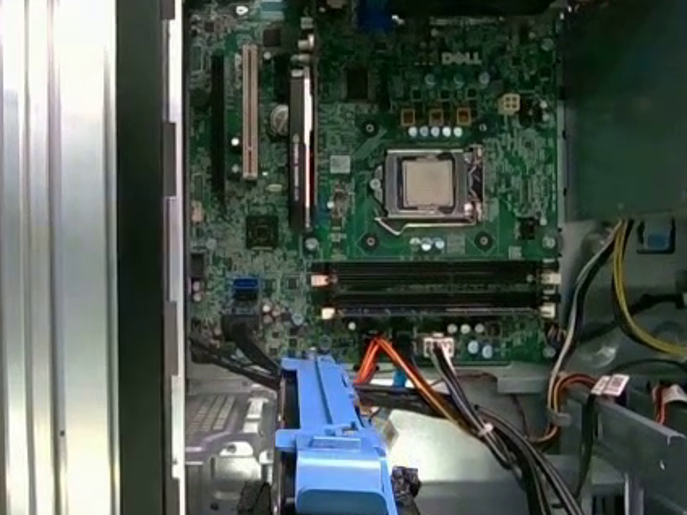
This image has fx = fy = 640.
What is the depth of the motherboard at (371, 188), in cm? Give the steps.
Physical size ≈ 20.7 cm
Edges: (367, 342), (377, 28)
Size in pixels = √((377 - 367)² + (342 - 28)²) = 314 px
Depth = focal length × physical size / size in pixels = 640 × 20.7 / 314 = 42.2 cm
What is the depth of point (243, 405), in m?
0.390
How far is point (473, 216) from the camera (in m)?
0.419
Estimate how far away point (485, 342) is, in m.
0.422
